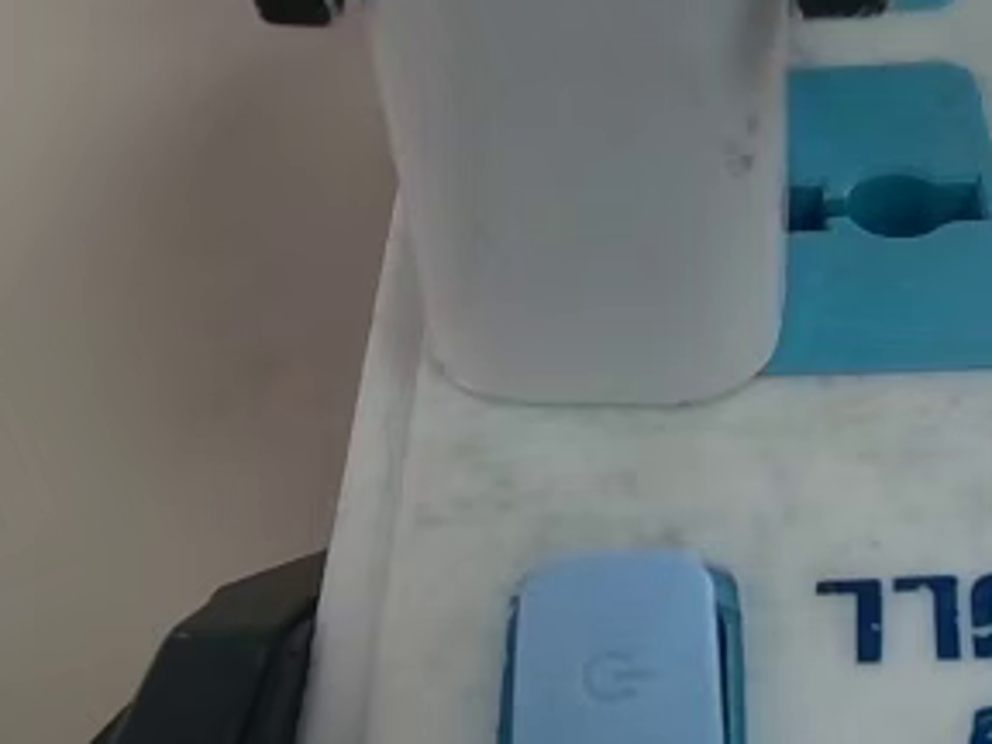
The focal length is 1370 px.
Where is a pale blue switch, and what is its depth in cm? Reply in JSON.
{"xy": [625, 725], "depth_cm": 7.0}
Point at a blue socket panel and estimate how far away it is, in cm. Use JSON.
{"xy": [911, 266], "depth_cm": 9.4}
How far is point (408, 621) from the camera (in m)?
0.078
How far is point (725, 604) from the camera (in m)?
0.078
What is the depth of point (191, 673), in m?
0.077
